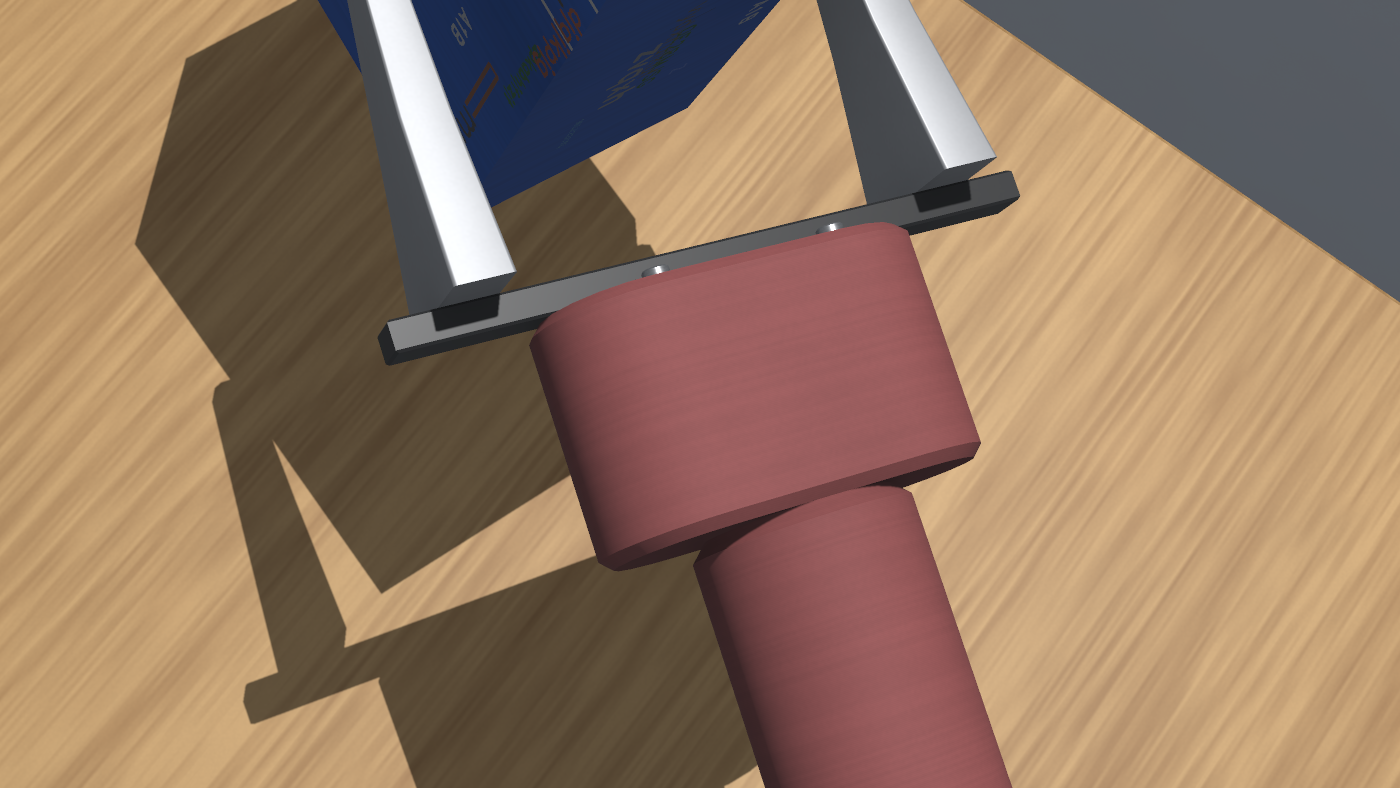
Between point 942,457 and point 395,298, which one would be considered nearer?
point 942,457

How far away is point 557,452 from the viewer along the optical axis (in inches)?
19.83

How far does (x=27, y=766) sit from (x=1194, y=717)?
262mm

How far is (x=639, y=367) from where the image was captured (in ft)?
1.188

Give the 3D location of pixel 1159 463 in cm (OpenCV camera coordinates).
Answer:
(11.0, 1.7, 51.9)

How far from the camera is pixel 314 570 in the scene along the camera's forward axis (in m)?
0.488

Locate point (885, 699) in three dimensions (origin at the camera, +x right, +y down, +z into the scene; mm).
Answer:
(31, 51, 359)

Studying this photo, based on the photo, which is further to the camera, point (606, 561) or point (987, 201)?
point (987, 201)

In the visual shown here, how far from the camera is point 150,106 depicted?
521mm

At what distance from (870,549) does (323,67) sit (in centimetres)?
23.1

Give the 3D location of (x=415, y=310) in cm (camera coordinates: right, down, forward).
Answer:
(-5.0, -1.5, 38.1)

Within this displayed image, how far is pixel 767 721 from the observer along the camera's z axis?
14.44 inches

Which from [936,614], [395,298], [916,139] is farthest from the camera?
[395,298]

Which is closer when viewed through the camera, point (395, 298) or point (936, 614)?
point (936, 614)

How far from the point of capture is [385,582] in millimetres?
489

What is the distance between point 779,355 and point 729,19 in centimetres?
8.6

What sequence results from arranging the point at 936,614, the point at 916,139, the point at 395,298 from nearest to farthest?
1. the point at 936,614
2. the point at 916,139
3. the point at 395,298

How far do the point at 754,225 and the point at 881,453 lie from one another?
0.548ft

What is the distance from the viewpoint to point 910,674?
361 millimetres

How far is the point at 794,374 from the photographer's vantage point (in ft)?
1.209

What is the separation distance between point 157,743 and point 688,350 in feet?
0.590

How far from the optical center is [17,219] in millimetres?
508
